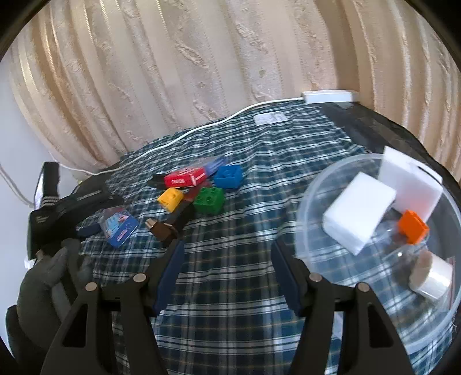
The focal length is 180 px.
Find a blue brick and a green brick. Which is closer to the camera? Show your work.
Blue brick: pixel (228, 177), depth ≈ 24.6 cm
Green brick: pixel (209, 201), depth ≈ 22.2 cm
Depths: 22.2 < 24.6
Closer to the camera: green brick
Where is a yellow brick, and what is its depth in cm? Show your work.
Pixel: (172, 197)
Endpoints: (164, 206), (178, 189)
Span in the image = sqrt((178 - 164)^2 + (206 - 189)^2) = 22 px
True span ≈ 3.3 cm
Distance = focal length * true span / span in the image = 180 * 3.3 / 22 = 27.0 cm
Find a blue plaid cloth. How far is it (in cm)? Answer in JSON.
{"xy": [228, 319], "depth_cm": 13.2}
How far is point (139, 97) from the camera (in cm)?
41.4
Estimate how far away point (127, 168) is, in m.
0.486
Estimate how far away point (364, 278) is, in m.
0.113
